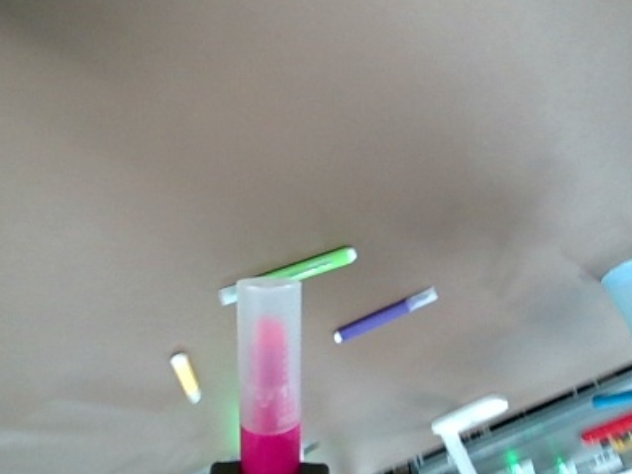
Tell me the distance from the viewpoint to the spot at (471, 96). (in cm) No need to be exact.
47 cm
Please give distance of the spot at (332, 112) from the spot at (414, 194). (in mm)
153 mm
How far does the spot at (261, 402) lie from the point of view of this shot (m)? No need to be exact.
0.15 m
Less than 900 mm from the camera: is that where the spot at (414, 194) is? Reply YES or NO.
YES
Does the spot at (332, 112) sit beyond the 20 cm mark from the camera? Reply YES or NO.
YES
